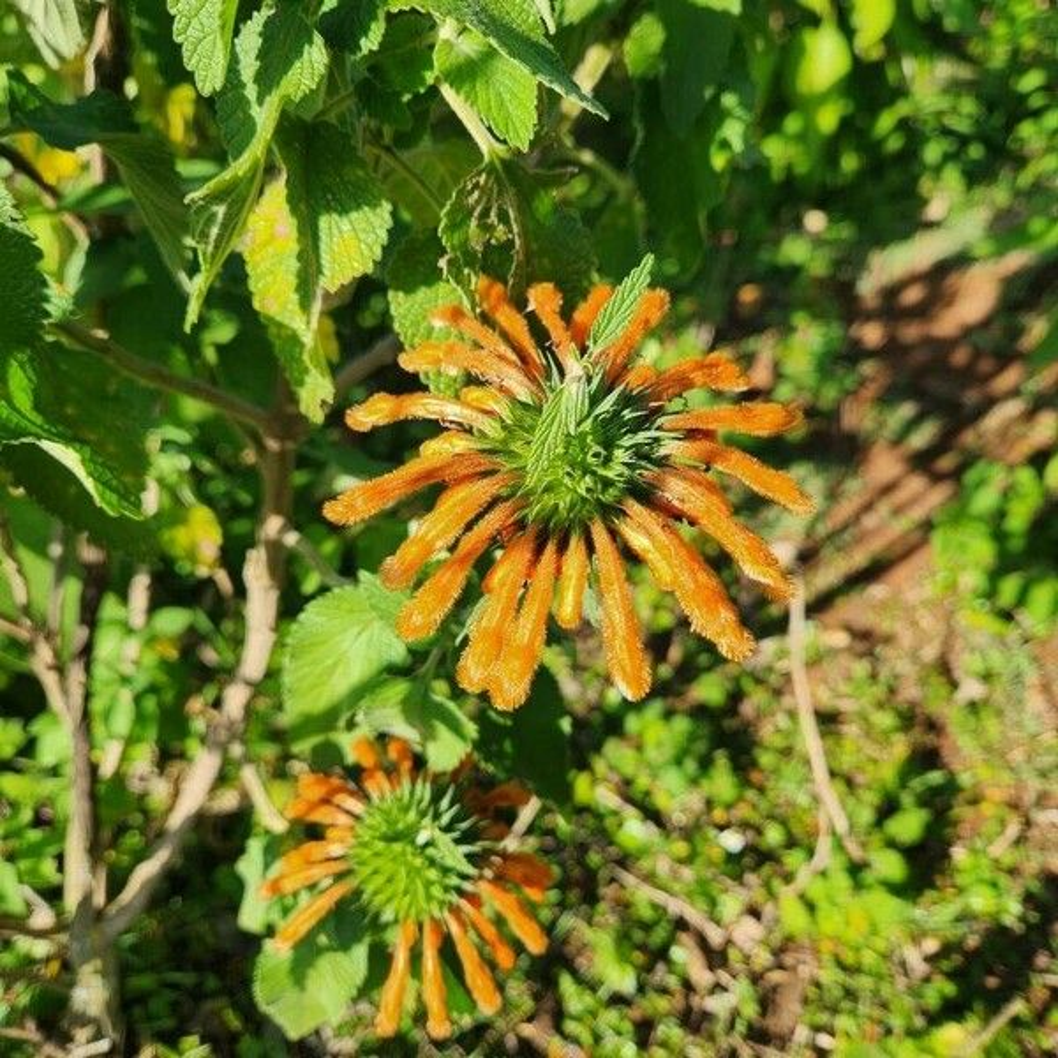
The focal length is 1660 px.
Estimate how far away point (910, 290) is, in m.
0.933
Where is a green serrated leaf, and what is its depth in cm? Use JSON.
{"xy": [311, 249], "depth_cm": 29.1}
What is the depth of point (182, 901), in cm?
59.0
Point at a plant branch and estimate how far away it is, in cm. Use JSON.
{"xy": [235, 688], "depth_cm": 48.0}
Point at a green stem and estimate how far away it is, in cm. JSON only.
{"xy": [161, 374], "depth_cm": 35.9}
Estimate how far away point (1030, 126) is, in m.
0.902
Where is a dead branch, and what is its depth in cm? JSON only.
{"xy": [813, 730], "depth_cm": 67.3}
